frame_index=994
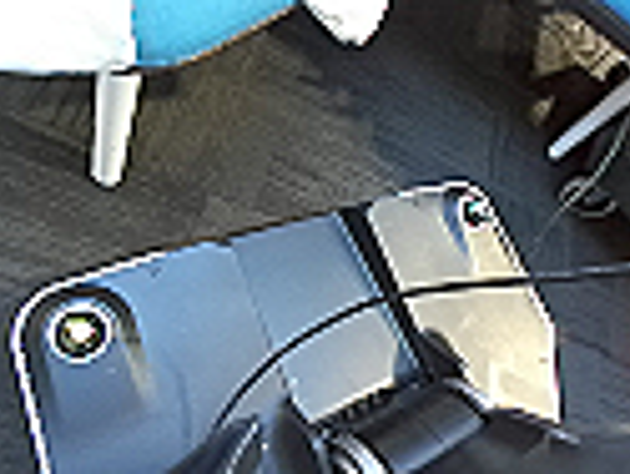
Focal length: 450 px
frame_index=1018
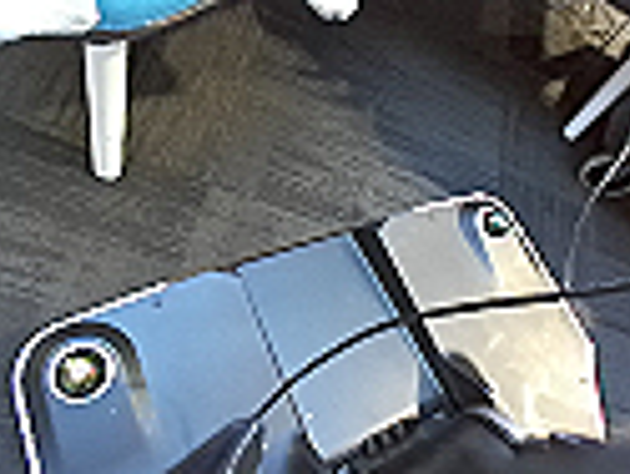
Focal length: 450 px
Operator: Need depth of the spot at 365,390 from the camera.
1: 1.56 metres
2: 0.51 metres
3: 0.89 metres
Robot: 2: 0.51 metres
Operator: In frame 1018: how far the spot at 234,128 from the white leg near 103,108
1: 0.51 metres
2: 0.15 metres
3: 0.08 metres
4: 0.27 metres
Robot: 4: 0.27 metres
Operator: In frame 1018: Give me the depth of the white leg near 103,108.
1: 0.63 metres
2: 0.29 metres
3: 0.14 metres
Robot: 1: 0.63 metres
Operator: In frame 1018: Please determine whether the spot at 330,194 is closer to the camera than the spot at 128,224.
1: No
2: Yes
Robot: 1: No
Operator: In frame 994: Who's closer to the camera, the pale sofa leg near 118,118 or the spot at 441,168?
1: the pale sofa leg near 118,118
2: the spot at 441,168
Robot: 1: the pale sofa leg near 118,118
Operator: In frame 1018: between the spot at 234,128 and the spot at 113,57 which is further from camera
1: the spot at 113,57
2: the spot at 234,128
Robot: 2: the spot at 234,128
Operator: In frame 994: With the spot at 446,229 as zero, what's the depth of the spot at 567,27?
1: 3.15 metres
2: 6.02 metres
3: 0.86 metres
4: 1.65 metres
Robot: 3: 0.86 metres
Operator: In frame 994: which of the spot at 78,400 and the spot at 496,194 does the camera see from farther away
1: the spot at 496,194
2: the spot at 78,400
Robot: 1: the spot at 496,194
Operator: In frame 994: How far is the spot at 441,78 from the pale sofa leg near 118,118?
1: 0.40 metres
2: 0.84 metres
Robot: 2: 0.84 metres
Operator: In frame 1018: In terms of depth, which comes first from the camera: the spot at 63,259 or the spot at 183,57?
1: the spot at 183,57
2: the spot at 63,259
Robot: 2: the spot at 63,259
